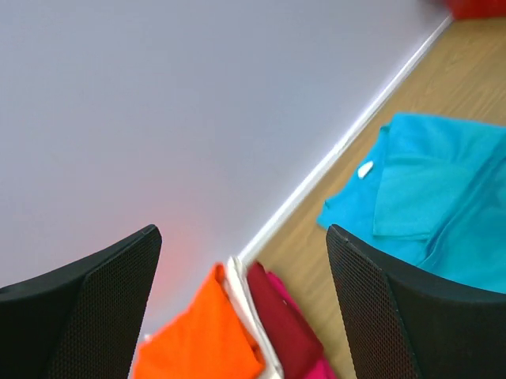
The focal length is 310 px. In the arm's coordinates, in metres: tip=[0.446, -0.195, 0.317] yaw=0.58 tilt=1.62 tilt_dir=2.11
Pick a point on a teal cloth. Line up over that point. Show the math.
Teal cloth: at (428, 205)
Going straight down, the gripper lands at: (432, 356)
Offset right in the picture ≈ 0.055 m
Offset up in the picture ≈ 0.165 m
Picture right, in the arm's axes = (cos(yaw), sin(yaw)) = (cos(0.58), sin(0.58)) = (0.836, 0.548)
Picture up, in the arm's axes = (-sin(yaw), cos(yaw)) = (-0.548, 0.836)
Move = offset right × picture right + offset up × picture up = 0.055 × (0.836, 0.548) + 0.165 × (-0.548, 0.836) = (-0.044, 0.168) m
Target = tip + move = (0.446, -0.195) + (-0.044, 0.168) = (0.402, -0.027) m
Distance to move = √((-0.044)² + 0.168²) = 0.174 m
Lined up before moving (within 0.02 m)? 0.174 ≥ 0.02, so no
